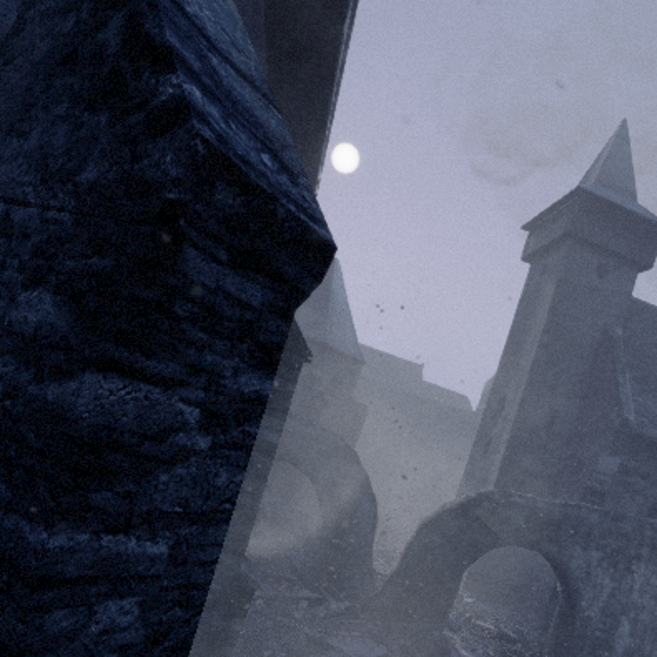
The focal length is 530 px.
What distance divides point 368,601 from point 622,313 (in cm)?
1470

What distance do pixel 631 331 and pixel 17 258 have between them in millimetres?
21959

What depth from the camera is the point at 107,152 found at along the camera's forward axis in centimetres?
175

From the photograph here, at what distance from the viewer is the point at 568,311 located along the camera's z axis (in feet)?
63.4

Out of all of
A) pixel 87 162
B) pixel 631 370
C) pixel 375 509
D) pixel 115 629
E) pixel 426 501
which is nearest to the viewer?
pixel 115 629

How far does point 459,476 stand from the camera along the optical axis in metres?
38.5

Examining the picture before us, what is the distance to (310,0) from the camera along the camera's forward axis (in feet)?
13.5

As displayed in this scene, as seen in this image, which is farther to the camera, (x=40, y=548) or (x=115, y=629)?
(x=115, y=629)

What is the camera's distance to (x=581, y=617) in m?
11.4

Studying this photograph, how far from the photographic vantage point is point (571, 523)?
11.9 meters

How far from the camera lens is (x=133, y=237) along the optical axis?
159cm

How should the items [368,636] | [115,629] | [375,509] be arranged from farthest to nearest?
1. [375,509]
2. [368,636]
3. [115,629]

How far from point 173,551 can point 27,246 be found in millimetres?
1115

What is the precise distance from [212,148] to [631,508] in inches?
736

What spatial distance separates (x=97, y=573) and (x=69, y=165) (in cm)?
126

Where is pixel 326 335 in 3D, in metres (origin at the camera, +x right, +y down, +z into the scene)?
(0.04, 0.47, 24.50)

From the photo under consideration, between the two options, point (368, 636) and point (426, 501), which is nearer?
point (368, 636)

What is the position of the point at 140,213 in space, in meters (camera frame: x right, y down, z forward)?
(-0.51, -0.30, 1.59)

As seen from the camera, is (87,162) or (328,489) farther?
(328,489)

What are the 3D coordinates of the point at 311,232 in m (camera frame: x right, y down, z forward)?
(-0.05, -0.32, 1.92)

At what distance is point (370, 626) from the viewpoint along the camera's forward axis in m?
10.8

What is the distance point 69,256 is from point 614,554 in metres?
13.9

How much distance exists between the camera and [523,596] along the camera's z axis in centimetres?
1739
